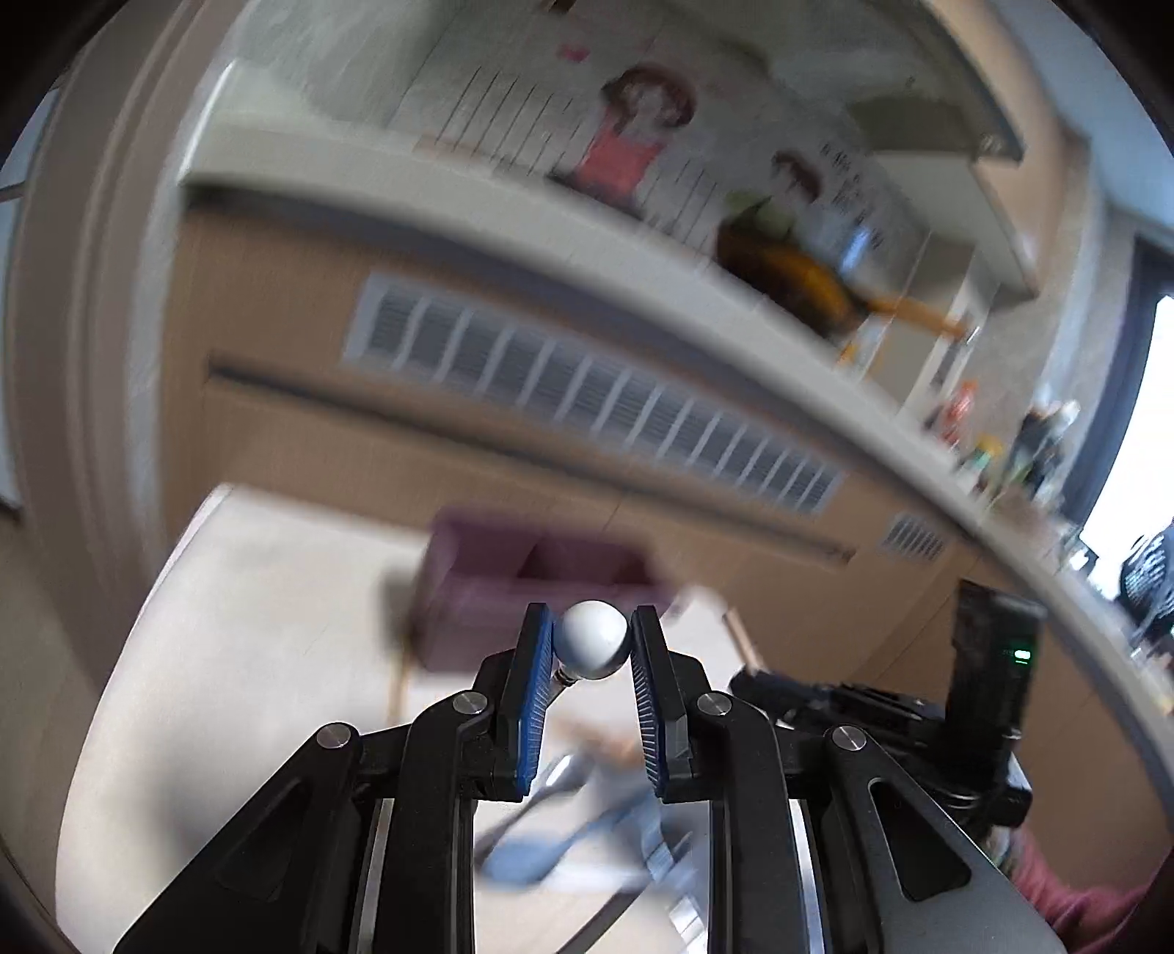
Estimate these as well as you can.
(1) Considering only horizontal position, should the vent grille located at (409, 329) be moved right or left to be centred in the frame?
Solution: right
(2) How far should the purple utensil box located at (486, 564) move left/right, up/down and forward/back, in the camera's frame, to reach where the vent grille located at (409, 329) is? Answer in inches.
Solution: left 3, up 7 and back 1
(3) Would a finger opening of 1.6 in be wide enough for the vent grille? (Y/N)
Solution: N.
